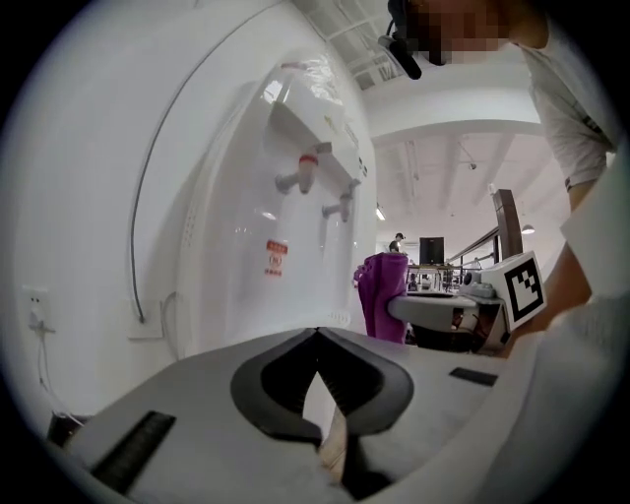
Which of the small red label seen at (278, 257) and the surface at (362, 341) is at the front, depth-wise? Tell me briefly.
That's the surface at (362, 341).
how far apart the small red label seen at (278, 257) and the surface at (362, 341)
Tell me briefly.
15 cm or so.
As seen in the photo, which lies farther from the camera: the surface at (385, 355) or the surface at (190, 155)? Tell me briefly.
The surface at (190, 155) is deeper.
